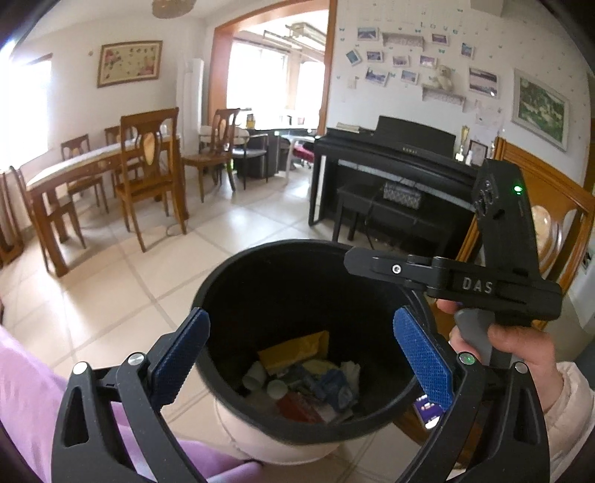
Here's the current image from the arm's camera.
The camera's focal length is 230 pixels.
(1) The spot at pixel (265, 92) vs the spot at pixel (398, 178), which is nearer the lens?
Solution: spot at pixel (398, 178)
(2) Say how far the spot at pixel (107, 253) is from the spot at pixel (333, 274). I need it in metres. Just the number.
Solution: 1.81
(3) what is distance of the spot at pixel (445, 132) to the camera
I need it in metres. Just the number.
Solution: 1.20
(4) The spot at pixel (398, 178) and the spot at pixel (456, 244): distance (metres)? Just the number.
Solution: 0.60
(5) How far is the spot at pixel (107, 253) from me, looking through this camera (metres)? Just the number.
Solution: 1.32
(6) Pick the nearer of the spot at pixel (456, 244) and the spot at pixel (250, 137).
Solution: spot at pixel (456, 244)
